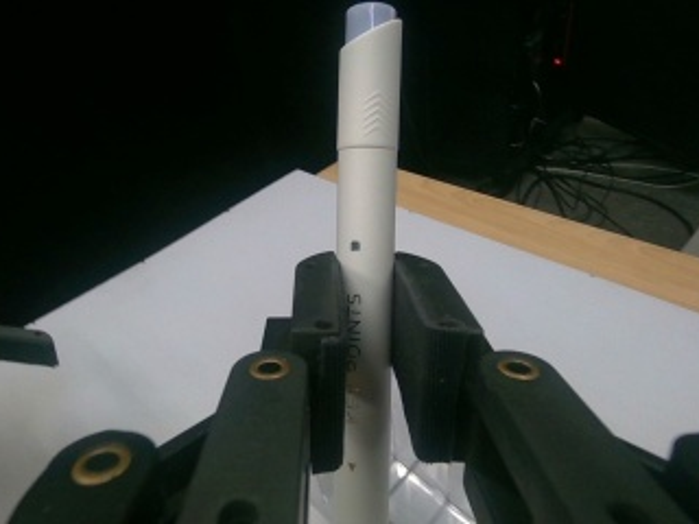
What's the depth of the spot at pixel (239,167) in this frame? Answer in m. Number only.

1.131

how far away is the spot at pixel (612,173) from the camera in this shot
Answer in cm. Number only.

184.8

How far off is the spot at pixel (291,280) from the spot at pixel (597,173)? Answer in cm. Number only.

173.5

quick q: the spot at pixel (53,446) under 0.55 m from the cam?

yes

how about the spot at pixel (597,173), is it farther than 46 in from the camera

yes

